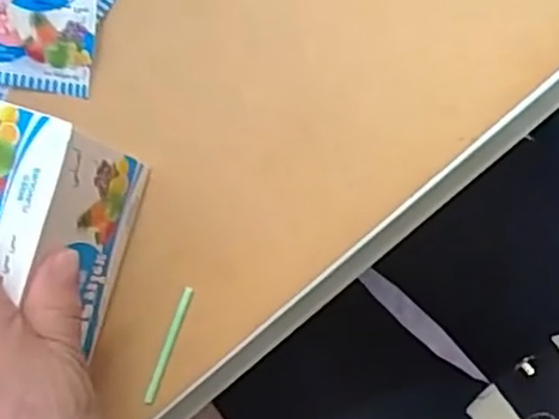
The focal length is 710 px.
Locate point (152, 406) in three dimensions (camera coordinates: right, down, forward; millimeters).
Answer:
(-62, 99, 359)

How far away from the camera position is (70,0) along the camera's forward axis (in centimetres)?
40.3

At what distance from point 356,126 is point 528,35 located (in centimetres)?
9.3

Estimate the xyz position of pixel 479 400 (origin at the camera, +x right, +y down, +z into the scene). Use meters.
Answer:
(0.115, 0.110, 0.391)

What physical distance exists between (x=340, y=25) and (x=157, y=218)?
0.134 m

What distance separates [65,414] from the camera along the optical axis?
11.24 inches

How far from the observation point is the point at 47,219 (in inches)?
12.47

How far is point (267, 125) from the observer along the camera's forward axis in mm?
374

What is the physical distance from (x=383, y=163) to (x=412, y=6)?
0.080 m

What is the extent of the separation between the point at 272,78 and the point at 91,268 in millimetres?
131

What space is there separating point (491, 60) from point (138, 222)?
193 millimetres

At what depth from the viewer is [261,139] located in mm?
373

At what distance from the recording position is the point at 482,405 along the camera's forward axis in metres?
0.387

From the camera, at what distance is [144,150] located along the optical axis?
0.385m

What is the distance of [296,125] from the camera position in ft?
1.215

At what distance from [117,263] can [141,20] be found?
128 mm

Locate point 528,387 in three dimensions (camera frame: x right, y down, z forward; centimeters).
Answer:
(13.6, 9.7, 36.7)

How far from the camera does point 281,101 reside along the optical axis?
0.376 m
